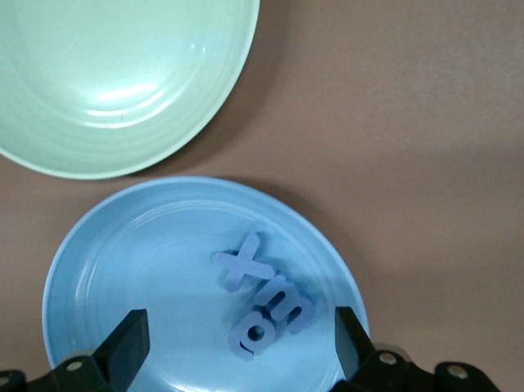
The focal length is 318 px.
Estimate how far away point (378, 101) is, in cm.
18.0
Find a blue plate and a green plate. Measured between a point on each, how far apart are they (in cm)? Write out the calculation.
Blue plate: pixel (123, 269), depth ≈ 20.5 cm
Green plate: pixel (107, 90), depth ≈ 19.3 cm
Offset across the image ≈ 11.3 cm
Depth offset = 20.5 - 19.3 = 1.2 cm
Straight-line distance = √(offset across the image² + depth offset²) = √(11.3² + 1.2²) = 11.4 cm
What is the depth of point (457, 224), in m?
0.185
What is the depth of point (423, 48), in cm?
17.4
